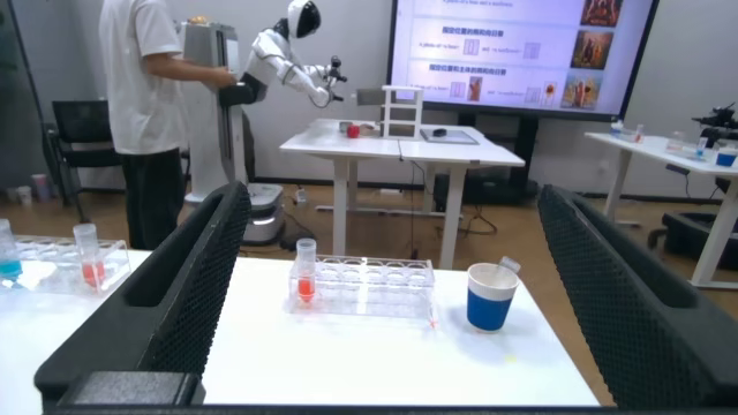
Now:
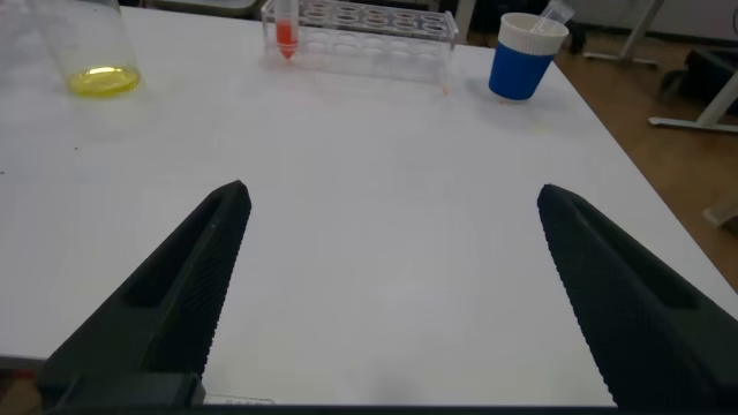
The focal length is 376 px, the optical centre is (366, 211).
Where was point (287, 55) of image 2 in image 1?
[306, 301]
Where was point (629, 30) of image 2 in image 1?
[604, 195]
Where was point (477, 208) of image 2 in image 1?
out of view
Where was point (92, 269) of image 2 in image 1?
out of view
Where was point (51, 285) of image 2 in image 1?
out of view
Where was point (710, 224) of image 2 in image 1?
out of view
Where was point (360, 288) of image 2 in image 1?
out of view
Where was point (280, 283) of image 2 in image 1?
out of view
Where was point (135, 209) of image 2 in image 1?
out of view
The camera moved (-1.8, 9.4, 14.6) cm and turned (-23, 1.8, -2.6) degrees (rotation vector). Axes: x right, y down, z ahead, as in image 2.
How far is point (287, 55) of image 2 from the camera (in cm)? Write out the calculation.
Same point in image 1: (306, 301)
Lens distortion: small
Corrected for the turn = (306, 301) rotated by (23, -1.8, 2.6) degrees = (294, 145)
Parallax in y = 145 - 55 = 90 px
Pixels from centre = 145 - 211 = -66 px
Depth = (focal length * move down - pixels from centre * move ahead) / parallax = (376 * 9.4 - (-66) * 14.6) / 90 = (3534.4 - (-963.6)) / 90 = 4498 / 90 = 50.0 cm
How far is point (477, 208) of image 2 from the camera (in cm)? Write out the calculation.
Same point in image 1: out of view, so can't triangulate
Estimated depth ~ 33.9 cm
